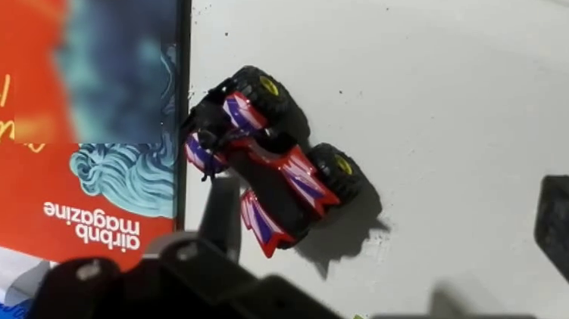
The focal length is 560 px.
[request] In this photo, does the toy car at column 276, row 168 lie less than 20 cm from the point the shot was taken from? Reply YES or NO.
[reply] NO.
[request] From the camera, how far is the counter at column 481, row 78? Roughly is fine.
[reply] 24 cm.
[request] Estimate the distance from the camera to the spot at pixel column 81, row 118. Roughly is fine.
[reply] 31 cm.
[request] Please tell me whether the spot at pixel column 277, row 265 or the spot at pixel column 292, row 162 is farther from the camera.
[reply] The spot at pixel column 277, row 265.
